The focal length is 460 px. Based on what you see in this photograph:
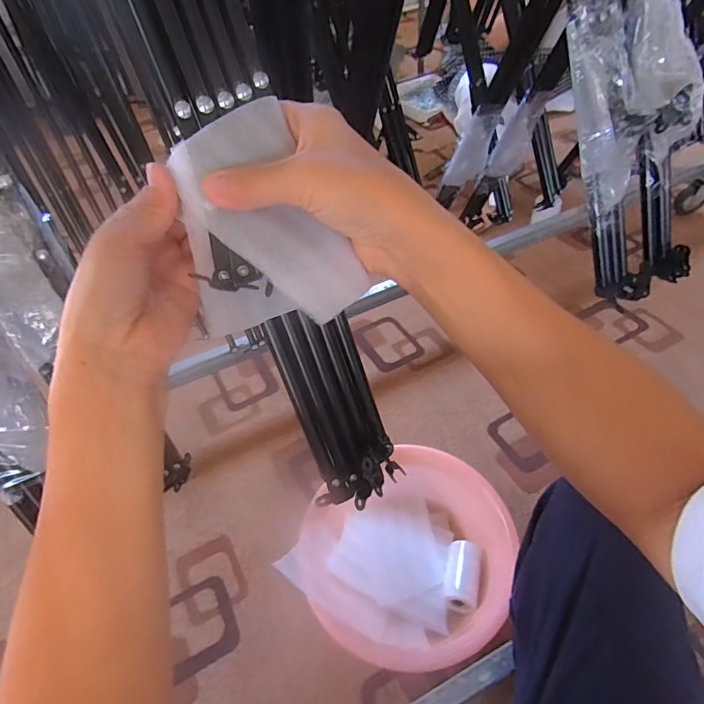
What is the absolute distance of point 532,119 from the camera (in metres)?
0.661

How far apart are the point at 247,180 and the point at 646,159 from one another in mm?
383

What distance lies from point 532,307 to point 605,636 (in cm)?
37.0

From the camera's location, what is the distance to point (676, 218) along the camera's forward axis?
1648 millimetres

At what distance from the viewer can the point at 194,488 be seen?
101.1 cm

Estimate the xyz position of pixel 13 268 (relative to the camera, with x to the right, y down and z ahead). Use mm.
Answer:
(-207, -51, 283)

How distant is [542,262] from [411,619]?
1.133 metres

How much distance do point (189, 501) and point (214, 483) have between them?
0.061 meters

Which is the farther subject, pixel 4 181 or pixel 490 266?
pixel 4 181

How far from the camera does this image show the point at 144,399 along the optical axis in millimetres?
230

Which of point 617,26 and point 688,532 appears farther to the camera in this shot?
point 617,26

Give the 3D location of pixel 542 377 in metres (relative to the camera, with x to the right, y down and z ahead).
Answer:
(0.097, 0.013, 0.234)

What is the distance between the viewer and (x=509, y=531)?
81.0 centimetres

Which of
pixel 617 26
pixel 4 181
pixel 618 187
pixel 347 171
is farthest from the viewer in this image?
pixel 618 187

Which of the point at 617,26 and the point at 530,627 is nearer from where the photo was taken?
the point at 617,26

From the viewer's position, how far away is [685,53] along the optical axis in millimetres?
384

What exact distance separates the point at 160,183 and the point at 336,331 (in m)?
0.126

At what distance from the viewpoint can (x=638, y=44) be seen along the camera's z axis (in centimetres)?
37.2

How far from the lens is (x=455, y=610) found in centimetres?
80.0

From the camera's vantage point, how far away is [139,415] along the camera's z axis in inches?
8.95

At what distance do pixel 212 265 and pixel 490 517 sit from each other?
756 millimetres

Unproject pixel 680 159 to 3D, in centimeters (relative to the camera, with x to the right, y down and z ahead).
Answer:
(113.5, -66.7, 159.8)

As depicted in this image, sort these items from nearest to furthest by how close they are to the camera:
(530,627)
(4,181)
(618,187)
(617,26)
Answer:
(4,181)
(617,26)
(618,187)
(530,627)
